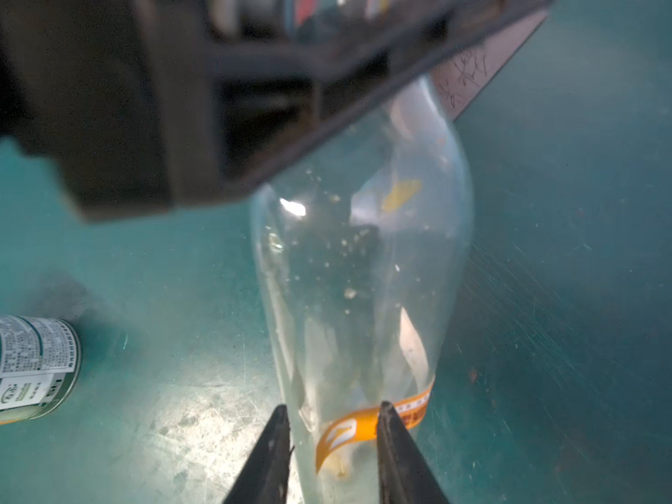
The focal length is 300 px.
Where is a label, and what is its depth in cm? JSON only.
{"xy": [37, 341], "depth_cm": 23.2}
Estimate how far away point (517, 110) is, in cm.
26.4
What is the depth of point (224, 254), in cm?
26.7
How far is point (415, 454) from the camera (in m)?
0.073
